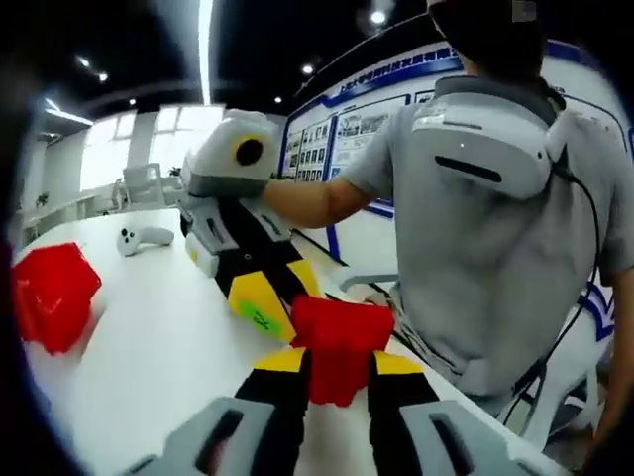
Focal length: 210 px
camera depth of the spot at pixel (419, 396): 2.3 inches
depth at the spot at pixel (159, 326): 5.7 inches
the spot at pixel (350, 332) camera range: 4.3 inches
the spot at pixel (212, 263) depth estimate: 4.4 inches
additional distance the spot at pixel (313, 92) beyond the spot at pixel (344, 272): 82.2 inches
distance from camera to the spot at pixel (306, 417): 4.2 inches
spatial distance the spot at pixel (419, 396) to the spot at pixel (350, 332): 2.2 inches
